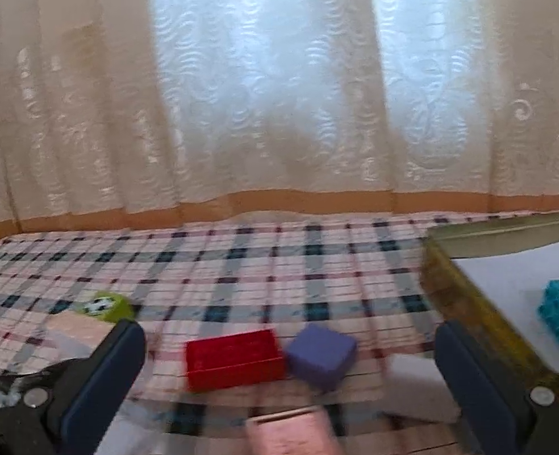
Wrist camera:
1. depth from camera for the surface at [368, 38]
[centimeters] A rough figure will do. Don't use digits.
Thirty-four centimetres
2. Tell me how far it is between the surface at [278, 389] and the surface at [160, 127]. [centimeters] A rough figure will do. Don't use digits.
Thirty-three centimetres
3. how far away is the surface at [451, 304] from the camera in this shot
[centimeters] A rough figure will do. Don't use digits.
Twenty-four centimetres
